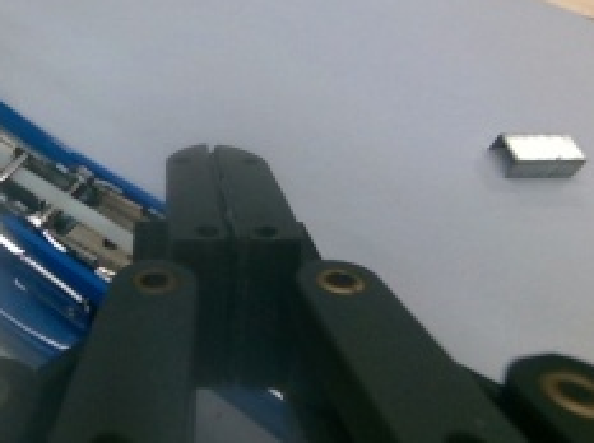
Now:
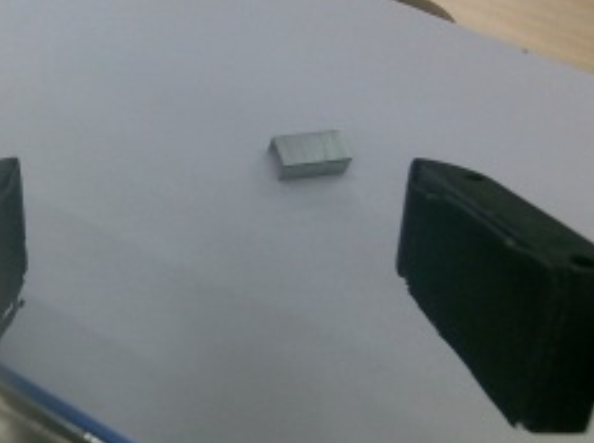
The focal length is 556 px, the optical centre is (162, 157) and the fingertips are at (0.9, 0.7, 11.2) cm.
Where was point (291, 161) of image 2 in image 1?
[524, 158]
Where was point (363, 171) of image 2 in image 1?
[590, 176]
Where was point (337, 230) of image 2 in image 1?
[576, 230]
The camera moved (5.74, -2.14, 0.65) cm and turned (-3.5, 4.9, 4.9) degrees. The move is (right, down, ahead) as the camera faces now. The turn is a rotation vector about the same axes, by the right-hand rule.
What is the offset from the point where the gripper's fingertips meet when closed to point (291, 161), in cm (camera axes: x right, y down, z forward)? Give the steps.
In image 1: (524, 158)
Lens distortion: small
With the camera's turn undone = (524, 158) rotated by (3.5, -4.9, -4.9) degrees = (458, 97)
Disparity in x = 458 - 291 = 167 px
Pixels from centre = 458 - 162 = 296 px
Depth = (focal length * move right - pixels from centre * move ahead) / disparity = (556 * 5.74 - 296 * 0.65) / 167 = (3191.44 - 192.4) / 167 = 2999.04 / 167 = 18.0 cm
Right of the camera = (x - centre x) * depth / focal length = (291 - 162) * 18.0 / 556 = 4.2 cm
Down from the camera = (y - centre y) * depth / focal length = (161 - 157) * 18.0 / 556 = 0.1 cm
From the fingertips = (right, down, depth) - fingertips = (4.2, 0.1, 18.0) - (0.9, 0.7, 11.2) = (3.3, -0.6, 6.8) cm
Would closing now pinch that exact spot? no
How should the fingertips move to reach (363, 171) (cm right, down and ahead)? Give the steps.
In image 1: (590, 176)
Lens distortion: small
With the camera's turn undone = (590, 176) rotated by (3.5, -4.9, -4.9) degrees = (518, 109)
Disparity in x = 518 - 363 = 155 px
Pixels from centre = 518 - 162 = 356 px
Depth = (focal length * move right - pixels from centre * move ahead) / disparity = (556 * 5.74 - 356 * 0.65) / 155 = (3191.44 - 231.4) / 155 = 2960.04 / 155 = 19.1 cm
Right of the camera = (x - centre x) * depth / focal length = (363 - 162) * 19.1 / 556 = 6.9 cm
Down from the camera = (y - centre y) * depth / focal length = (171 - 157) * 19.1 / 556 = 0.5 cm
From the fingertips = (right, down, depth) - fingertips = (6.9, 0.5, 19.1) - (0.9, 0.7, 11.2) = (6.0, -0.2, 7.9) cm
Would closing now pinch that exact spot? no
